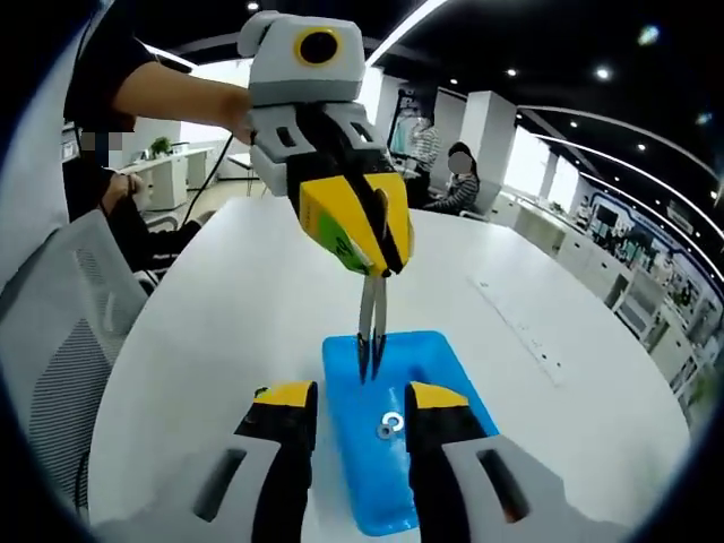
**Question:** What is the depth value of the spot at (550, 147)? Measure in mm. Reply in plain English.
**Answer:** The z-distance from the camera to the spot at (550, 147) is 3882mm.

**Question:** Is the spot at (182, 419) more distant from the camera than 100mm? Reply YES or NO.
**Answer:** YES

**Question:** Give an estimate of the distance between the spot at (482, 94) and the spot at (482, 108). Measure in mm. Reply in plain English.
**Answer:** The distance of the spot at (482, 94) from the spot at (482, 108) is about 302mm.

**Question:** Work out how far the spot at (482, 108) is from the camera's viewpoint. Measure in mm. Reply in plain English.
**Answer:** The range from the camera to the spot at (482, 108) is 2999mm.

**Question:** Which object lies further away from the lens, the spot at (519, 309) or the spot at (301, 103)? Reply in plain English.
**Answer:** Between the spot at (519, 309) and the spot at (301, 103), the one lying at greater depth is the spot at (519, 309).

